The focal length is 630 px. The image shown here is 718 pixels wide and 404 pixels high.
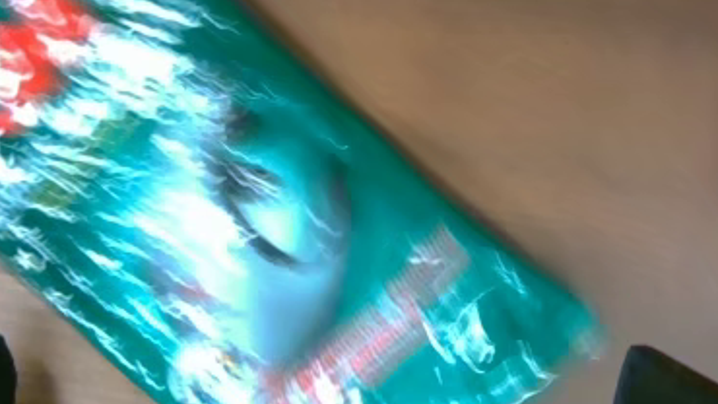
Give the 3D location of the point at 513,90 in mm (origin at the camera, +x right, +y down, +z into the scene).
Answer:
(57, -42, 236)

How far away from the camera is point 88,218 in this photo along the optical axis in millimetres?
223

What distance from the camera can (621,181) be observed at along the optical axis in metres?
0.241

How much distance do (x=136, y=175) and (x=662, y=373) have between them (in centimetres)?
17.9

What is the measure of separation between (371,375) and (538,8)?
0.146 metres

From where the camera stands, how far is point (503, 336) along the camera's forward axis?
0.750ft

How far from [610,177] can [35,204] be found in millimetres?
213

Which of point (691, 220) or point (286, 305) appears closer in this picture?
point (286, 305)

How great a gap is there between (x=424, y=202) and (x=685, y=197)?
10.0cm

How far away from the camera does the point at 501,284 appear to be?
8.96 inches

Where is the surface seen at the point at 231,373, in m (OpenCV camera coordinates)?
(-0.046, 0.061, 0.229)

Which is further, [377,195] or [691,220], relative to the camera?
[691,220]

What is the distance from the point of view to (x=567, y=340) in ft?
0.762

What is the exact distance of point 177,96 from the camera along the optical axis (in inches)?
8.47

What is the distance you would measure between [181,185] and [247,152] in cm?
2.6

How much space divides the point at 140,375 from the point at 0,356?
15.2 cm

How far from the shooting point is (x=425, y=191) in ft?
0.738

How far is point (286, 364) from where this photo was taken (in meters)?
0.227

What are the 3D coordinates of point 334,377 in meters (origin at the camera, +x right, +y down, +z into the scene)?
(-0.009, 0.061, 0.227)

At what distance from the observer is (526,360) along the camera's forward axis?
230 millimetres
